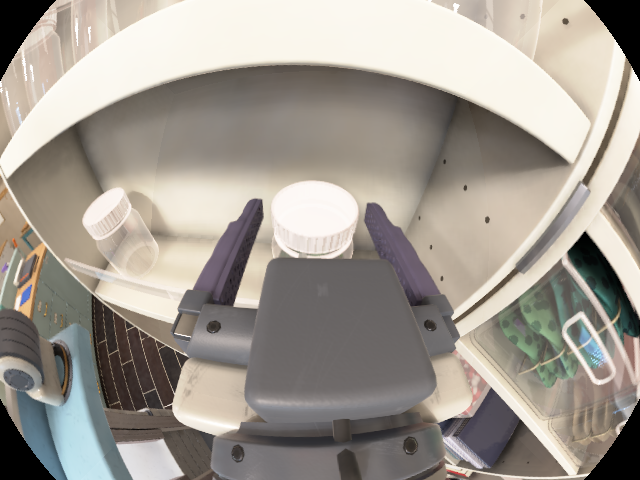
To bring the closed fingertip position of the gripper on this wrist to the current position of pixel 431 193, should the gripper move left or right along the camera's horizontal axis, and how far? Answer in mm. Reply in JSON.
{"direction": "right", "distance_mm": 104}

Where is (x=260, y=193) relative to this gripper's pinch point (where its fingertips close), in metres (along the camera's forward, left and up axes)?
(0.030, 0.053, 0.020)

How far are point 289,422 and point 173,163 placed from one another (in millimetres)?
222

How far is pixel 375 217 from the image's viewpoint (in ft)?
0.472

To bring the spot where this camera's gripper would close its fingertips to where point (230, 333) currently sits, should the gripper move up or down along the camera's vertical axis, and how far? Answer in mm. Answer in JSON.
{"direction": "down", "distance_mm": 51}

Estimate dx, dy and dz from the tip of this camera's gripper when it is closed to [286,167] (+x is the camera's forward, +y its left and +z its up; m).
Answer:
(0.009, 0.025, 0.038)

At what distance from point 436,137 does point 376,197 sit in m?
0.080

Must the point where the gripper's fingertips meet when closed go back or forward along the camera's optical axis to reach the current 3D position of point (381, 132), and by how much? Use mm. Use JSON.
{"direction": "back", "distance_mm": 19}

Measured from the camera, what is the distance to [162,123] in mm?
134

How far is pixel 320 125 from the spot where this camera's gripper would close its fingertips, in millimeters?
66

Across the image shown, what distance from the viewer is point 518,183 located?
7.5cm

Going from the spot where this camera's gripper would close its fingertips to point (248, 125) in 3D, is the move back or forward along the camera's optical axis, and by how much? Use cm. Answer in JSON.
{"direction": "back", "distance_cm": 2.1}

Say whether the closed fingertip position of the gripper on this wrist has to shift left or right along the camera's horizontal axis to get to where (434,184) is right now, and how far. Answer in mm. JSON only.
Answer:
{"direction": "right", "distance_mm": 105}

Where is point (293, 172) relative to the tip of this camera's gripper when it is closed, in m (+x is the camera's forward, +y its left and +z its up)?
(0.012, 0.019, 0.035)

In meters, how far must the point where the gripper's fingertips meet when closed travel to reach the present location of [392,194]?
0.079

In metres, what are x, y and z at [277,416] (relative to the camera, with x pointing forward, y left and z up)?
(0.026, 0.007, -0.028)

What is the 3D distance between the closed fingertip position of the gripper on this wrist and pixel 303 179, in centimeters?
3.6

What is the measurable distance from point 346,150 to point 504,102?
0.136 m

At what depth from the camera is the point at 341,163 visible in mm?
171

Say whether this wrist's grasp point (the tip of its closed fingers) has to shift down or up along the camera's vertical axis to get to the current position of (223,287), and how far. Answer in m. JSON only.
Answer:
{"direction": "down", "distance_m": 0.044}
